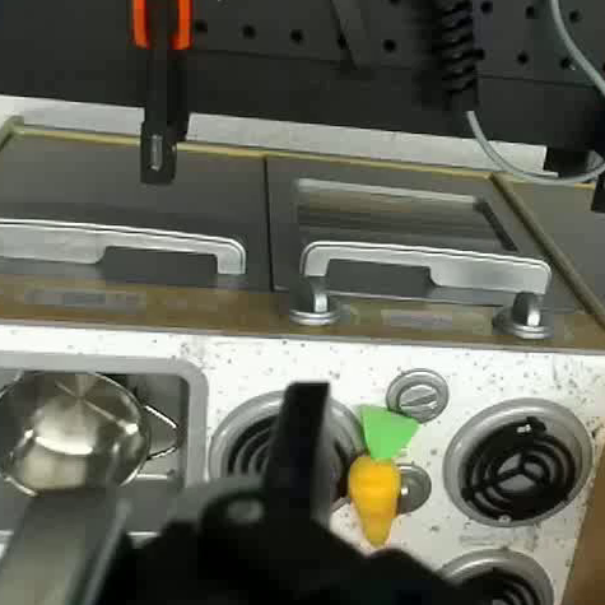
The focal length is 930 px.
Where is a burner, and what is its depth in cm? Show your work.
Location: (519, 468)
Edges: (471, 509), (562, 441)
Apparent span = sqrt((562 - 471)**2 + (509 - 441)**2) = 114 px
Physical span ~ 9.8 cm
Depth = focal length * physical span / apparent span = 930 * 9.8 / 114 = 79.9 cm
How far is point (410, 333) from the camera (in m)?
0.779
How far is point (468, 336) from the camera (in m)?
0.784
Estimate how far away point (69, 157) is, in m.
1.090
